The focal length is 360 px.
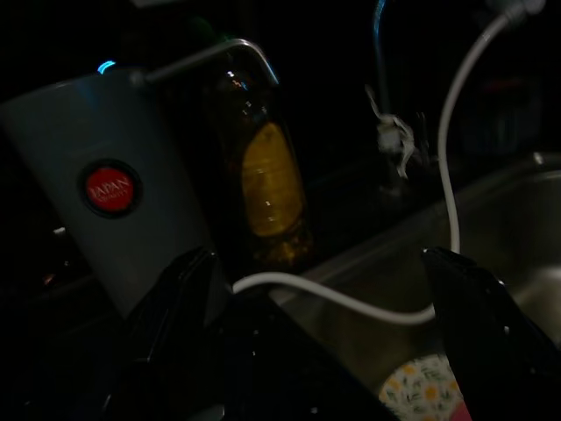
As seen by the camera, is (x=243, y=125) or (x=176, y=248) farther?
(x=243, y=125)

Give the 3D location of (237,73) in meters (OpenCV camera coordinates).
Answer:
(-0.048, -0.146, 0.371)

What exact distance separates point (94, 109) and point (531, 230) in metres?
0.61

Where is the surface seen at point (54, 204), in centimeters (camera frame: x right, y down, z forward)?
(-18.4, -0.6, 28.5)

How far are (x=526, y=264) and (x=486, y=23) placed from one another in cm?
36.5

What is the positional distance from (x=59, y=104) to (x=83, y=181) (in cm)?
5.6

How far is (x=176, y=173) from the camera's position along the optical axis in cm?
31.3

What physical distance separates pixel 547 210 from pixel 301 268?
39.8 cm

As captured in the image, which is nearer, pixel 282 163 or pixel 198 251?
pixel 198 251

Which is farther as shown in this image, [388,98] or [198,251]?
[388,98]

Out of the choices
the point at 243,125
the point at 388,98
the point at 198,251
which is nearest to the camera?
the point at 198,251

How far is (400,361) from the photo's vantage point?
1.569ft

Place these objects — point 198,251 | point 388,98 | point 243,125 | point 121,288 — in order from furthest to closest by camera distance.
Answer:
point 388,98, point 243,125, point 121,288, point 198,251

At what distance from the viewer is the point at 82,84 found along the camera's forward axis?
253mm

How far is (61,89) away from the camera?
9.79 inches

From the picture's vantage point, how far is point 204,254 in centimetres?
9.9

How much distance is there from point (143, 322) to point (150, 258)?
24.6 cm

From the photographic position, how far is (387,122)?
48.5 cm

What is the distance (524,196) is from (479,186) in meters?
0.07

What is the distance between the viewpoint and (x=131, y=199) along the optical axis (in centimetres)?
28.1

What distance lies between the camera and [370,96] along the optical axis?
50.3 centimetres

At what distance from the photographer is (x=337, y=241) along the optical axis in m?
0.46

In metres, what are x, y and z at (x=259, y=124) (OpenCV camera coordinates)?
(-0.027, -0.097, 0.394)
